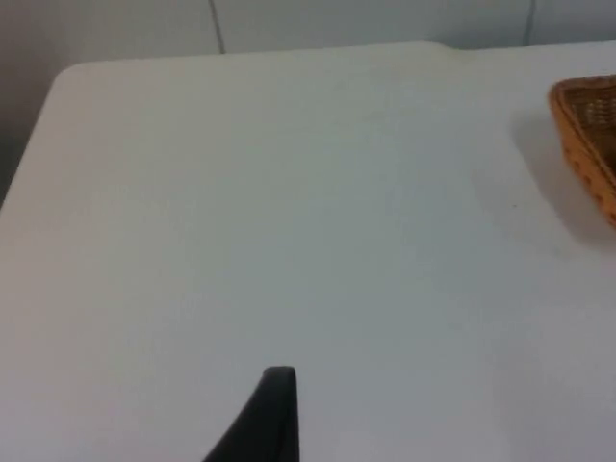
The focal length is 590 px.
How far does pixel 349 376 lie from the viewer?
17.76 inches

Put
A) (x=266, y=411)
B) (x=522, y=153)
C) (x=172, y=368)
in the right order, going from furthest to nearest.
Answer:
(x=522, y=153) > (x=172, y=368) > (x=266, y=411)

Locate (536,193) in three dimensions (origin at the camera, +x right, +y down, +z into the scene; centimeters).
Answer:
(21.8, -4.6, 57.7)

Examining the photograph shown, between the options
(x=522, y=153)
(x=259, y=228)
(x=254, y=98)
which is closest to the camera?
(x=259, y=228)

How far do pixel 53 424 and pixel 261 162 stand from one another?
0.32m

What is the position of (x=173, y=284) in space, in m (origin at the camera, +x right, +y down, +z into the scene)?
(-0.120, 0.037, 0.515)

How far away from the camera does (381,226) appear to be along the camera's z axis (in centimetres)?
55.4

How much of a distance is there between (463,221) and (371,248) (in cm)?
9.4

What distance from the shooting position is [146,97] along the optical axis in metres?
0.70

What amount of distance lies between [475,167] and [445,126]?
0.07m

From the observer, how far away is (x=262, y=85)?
714 mm

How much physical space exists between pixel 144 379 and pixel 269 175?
0.25 m

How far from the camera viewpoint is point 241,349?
18.46 inches

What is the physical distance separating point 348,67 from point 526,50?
22.5 centimetres

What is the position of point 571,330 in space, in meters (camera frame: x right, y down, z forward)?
(0.206, 0.071, 0.474)

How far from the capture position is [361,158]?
620mm

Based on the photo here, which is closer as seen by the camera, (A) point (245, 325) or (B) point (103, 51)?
(A) point (245, 325)

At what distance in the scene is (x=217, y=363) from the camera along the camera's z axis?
0.46 m

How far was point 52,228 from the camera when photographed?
564 millimetres

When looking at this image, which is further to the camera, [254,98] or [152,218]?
[254,98]

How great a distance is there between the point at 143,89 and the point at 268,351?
404 millimetres

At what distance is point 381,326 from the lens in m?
0.48

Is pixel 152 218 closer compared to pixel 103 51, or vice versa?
pixel 152 218
